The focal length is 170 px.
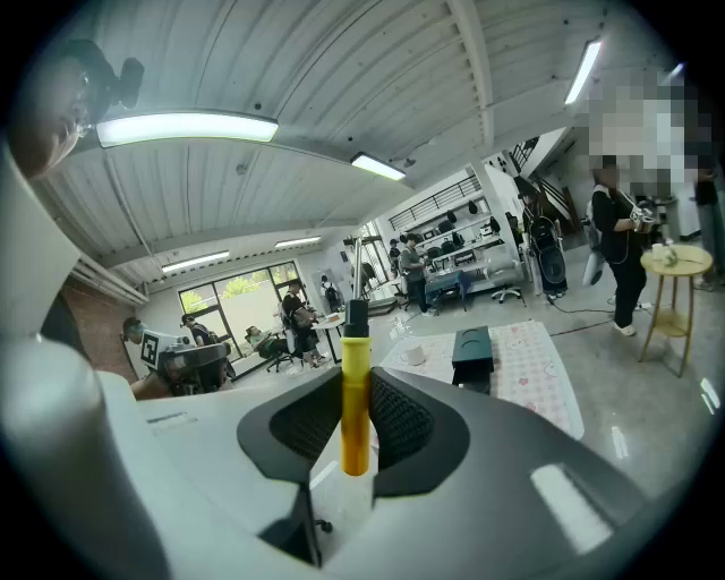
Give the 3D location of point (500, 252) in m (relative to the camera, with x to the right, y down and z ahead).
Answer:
(2.453, -0.617, 2.460)

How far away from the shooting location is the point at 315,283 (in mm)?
5419

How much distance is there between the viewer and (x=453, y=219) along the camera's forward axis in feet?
9.51

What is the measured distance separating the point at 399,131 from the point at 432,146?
2.969 ft

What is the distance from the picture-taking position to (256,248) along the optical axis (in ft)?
13.77

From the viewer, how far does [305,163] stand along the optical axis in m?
1.90

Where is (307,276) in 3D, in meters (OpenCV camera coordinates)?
(-1.671, -0.346, 5.474)

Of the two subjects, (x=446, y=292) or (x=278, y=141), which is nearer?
(x=278, y=141)

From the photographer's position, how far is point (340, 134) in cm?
158.9

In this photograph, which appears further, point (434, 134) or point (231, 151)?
point (434, 134)

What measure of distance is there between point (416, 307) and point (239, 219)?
406.2 centimetres

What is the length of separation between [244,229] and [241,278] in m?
2.45

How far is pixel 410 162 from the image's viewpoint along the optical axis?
2.08 metres

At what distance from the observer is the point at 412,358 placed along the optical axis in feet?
2.43

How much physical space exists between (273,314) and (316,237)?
264.1cm

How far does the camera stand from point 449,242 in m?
3.24

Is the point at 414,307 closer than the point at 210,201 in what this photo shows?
No

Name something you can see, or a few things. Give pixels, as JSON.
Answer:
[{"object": "yellow-handled screwdriver", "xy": [355, 378]}]
